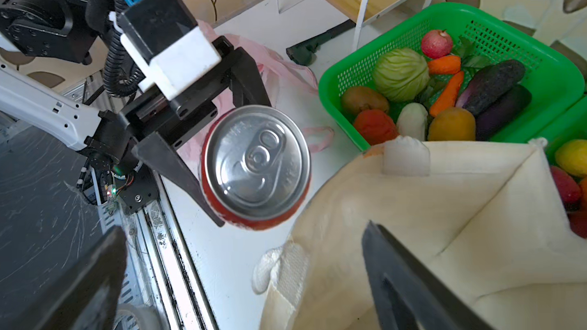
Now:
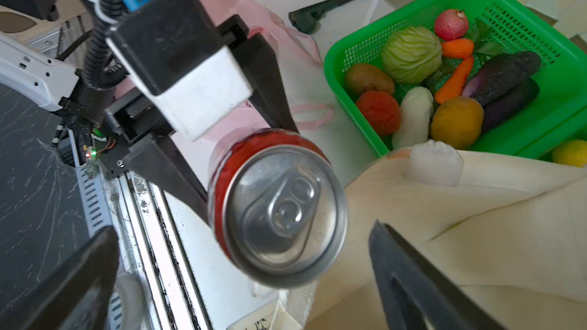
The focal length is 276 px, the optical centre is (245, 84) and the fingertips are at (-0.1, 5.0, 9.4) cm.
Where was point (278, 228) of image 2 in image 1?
[251, 169]
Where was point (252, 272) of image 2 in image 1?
[234, 219]
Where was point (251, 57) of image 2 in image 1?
[236, 64]
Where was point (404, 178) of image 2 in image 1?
[384, 174]
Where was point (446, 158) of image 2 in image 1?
[414, 149]
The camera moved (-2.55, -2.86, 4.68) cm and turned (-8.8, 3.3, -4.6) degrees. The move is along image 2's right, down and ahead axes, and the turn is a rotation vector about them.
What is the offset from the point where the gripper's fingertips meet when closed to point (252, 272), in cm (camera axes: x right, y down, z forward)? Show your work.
Same point in image 1: (234, 219)
Lens distortion: small
Without the rotation = (234, 219) rotated by (8.8, -3.3, 4.6) degrees = (211, 168)
Disparity in y = 168 - 272 = -104 px
Pixels from centre = 168 - 84 = 84 px
Depth = (focal length * move down - pixels from centre * move ahead) / disparity = (276 * (-2.86) - 84 * 4.68) / (-104) = (-789.36 - 393.12) / (-104) = -1182.48 / (-104) = 11.4 cm
Right of the camera: about 0.3 cm
Down from the camera: about 7.3 cm
From the fingertips = (right, down, depth) - fingertips = (0.3, 7.3, 11.4) - (-0.1, 5.0, 9.4) = (0.4, 2.3, 2.0) cm
Between the fingers? no
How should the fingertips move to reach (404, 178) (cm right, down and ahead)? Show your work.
Same point in image 1: (384, 174)
Lens distortion: small
Without the rotation = (384, 174) rotated by (8.8, -3.3, 4.6) degrees = (354, 137)
Disparity in x = 354 - 404 = -50 px
Pixels from centre = 354 - 245 = 109 px
Depth = (focal length * move right - pixels from centre * move ahead) / disparity = (276 * (-2.55) - 109 * 4.68) / (-50) = (-703.8 - 510.12) / (-50) = -1213.92 / (-50) = 24.3 cm
Right of the camera: about 14.0 cm
Down from the camera: about 7.7 cm
From the fingertips = (right, down, depth) - fingertips = (14.0, 7.7, 24.3) - (-0.1, 5.0, 9.4) = (14.1, 2.7, 14.9) cm
Between the fingers? no
